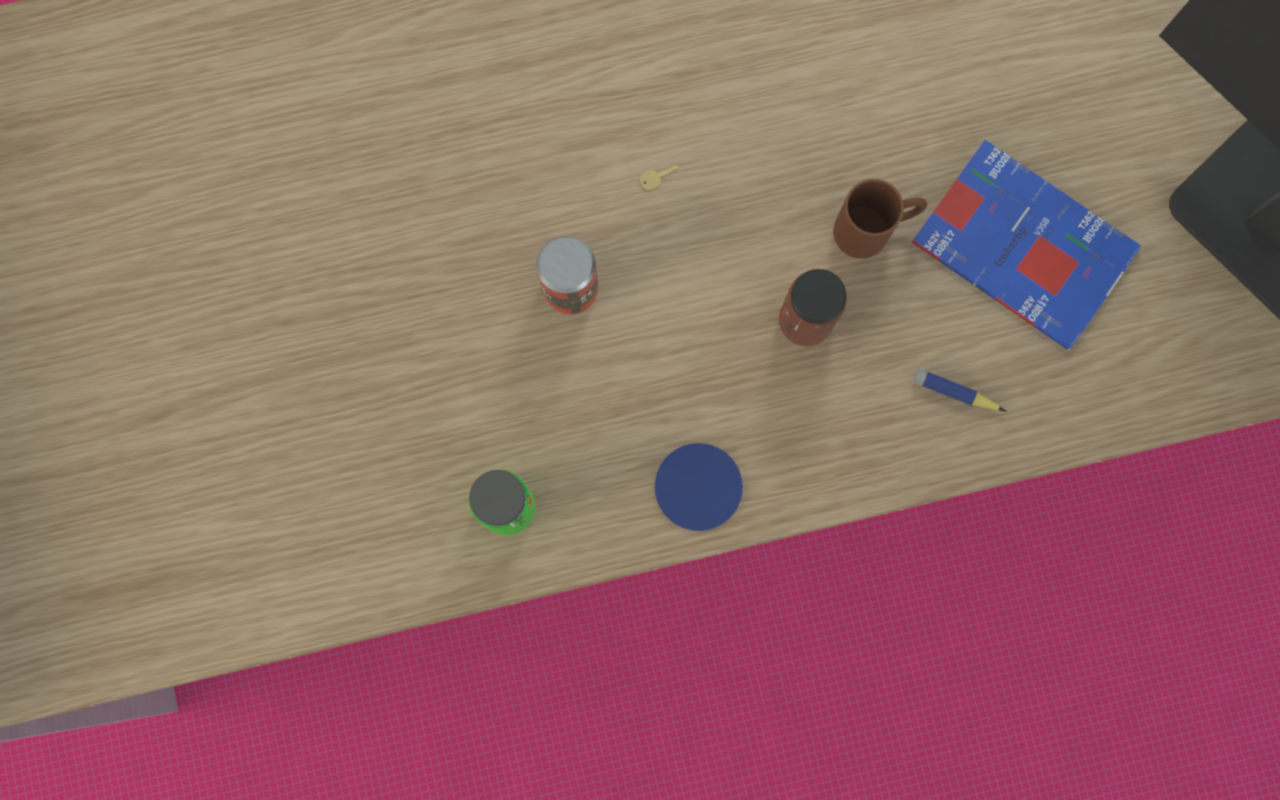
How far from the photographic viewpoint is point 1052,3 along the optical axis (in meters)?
1.869

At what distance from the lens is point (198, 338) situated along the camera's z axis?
71.18 inches

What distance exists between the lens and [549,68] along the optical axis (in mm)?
1857

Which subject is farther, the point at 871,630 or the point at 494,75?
the point at 871,630

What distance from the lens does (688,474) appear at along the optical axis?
1779 mm

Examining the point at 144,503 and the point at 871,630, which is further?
the point at 871,630

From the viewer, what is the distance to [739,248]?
1.824 m

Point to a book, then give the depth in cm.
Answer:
(1026,244), 181.4 cm

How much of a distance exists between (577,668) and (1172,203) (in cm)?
129.6

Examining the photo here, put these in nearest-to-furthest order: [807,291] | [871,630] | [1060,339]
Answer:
[807,291] → [1060,339] → [871,630]

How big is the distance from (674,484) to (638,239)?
296mm

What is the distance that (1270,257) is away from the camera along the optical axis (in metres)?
1.811

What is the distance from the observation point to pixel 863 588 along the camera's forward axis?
8.691 feet

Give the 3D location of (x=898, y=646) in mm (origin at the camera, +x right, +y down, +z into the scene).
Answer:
(444, 423, 2634)

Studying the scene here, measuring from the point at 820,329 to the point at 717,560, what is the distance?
1022 millimetres

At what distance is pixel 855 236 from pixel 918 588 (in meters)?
1.068

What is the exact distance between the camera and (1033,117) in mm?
1847

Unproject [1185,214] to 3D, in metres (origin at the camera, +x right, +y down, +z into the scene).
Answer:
(0.647, -0.220, 1.819)

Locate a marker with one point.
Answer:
[953,390]
